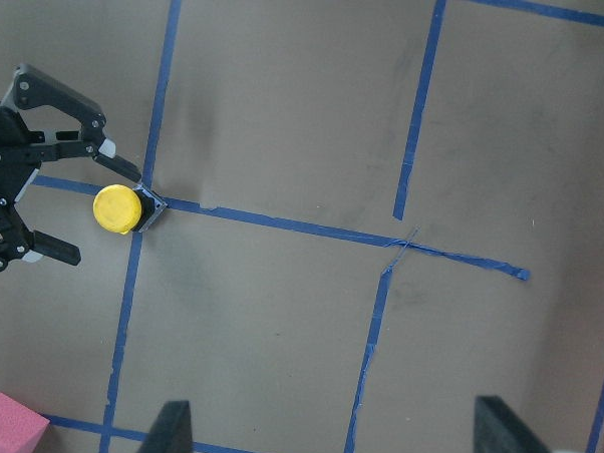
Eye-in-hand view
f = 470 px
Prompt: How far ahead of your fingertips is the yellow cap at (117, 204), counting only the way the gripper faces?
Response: 22.5 cm.

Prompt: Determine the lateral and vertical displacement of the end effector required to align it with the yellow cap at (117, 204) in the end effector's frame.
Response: Left by 15.8 cm, up by 6.5 cm.

